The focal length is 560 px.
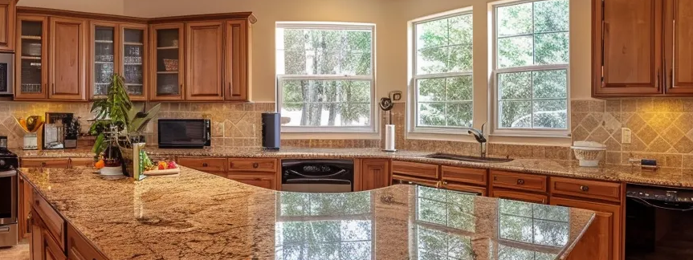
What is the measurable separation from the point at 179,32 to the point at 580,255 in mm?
3613

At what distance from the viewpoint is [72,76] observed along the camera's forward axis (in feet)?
15.0

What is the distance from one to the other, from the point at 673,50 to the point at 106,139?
3.35 meters

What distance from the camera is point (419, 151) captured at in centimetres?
533

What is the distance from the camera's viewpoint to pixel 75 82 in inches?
181

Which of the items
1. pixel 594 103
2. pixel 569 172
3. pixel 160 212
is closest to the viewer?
pixel 160 212

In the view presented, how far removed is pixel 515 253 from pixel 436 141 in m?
3.75

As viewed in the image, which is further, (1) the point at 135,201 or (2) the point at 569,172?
(2) the point at 569,172

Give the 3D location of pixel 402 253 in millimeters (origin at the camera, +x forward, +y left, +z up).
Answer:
(1406, -126, -305)

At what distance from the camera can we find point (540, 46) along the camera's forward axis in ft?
15.4

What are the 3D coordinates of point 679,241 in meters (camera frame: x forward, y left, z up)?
(3.42, -1.78, -0.62)

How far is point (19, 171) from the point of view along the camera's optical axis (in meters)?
3.02

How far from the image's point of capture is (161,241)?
140 cm

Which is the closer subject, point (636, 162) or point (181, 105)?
point (636, 162)

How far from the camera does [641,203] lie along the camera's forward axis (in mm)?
3471

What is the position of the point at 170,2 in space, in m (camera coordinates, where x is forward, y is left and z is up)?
(5.18, 1.70, 1.22)

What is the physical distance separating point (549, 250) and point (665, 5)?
281cm

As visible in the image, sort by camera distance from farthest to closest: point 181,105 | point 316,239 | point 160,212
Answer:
point 181,105 → point 160,212 → point 316,239

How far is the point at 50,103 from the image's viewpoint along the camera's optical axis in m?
4.76

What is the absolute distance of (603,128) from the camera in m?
4.32

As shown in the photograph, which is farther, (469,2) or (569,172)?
(469,2)

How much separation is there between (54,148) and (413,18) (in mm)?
3524

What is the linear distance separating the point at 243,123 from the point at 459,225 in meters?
3.75
